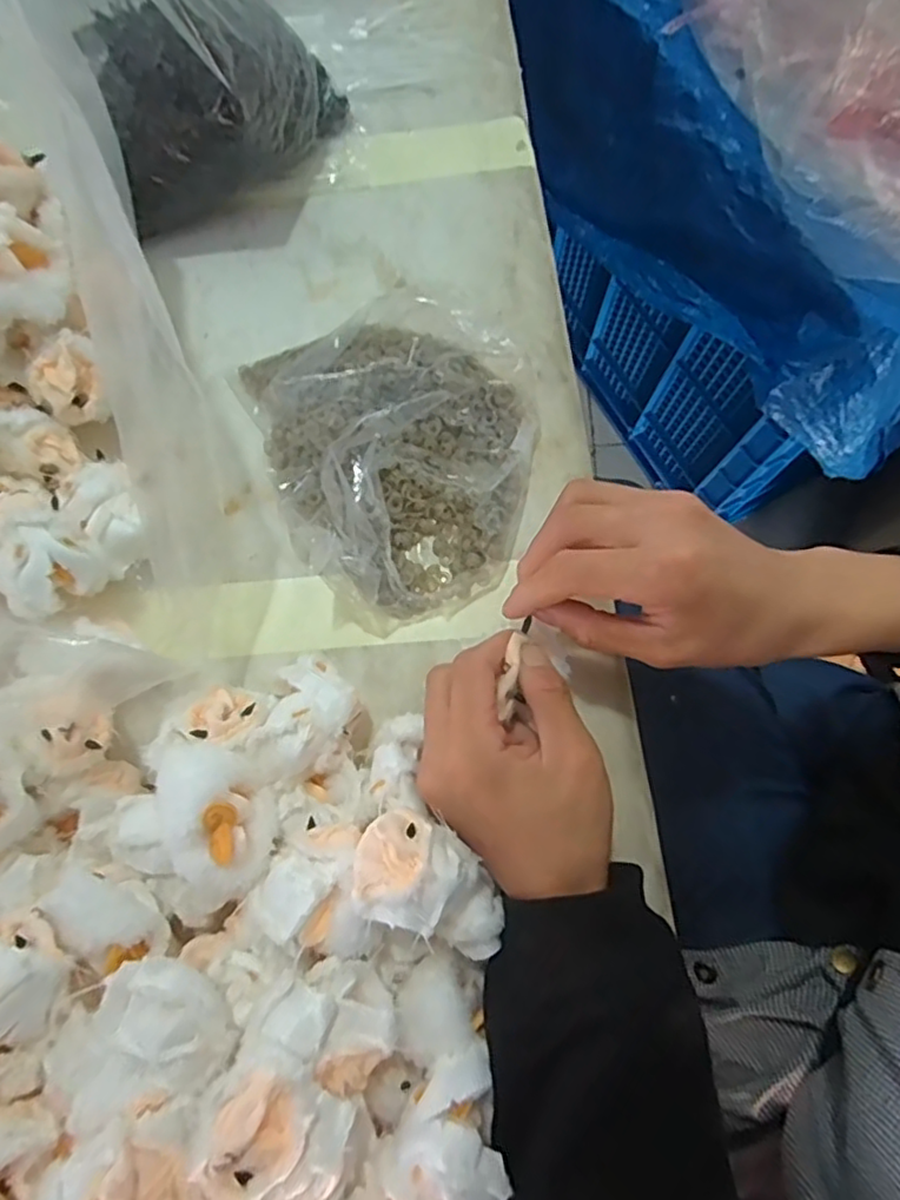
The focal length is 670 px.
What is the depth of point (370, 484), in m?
0.364
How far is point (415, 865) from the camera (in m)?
0.273
